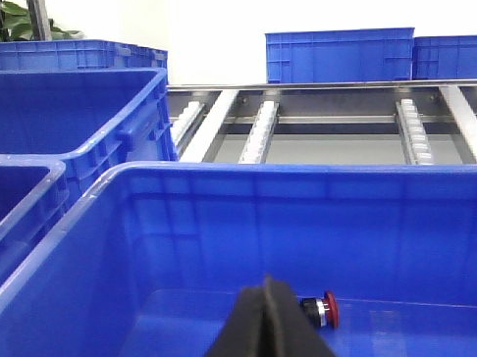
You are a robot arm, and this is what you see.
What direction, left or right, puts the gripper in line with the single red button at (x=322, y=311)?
Right.
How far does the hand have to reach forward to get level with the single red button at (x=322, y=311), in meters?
Around 0.306 m.
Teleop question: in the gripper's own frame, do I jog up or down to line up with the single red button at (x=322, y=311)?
Down.
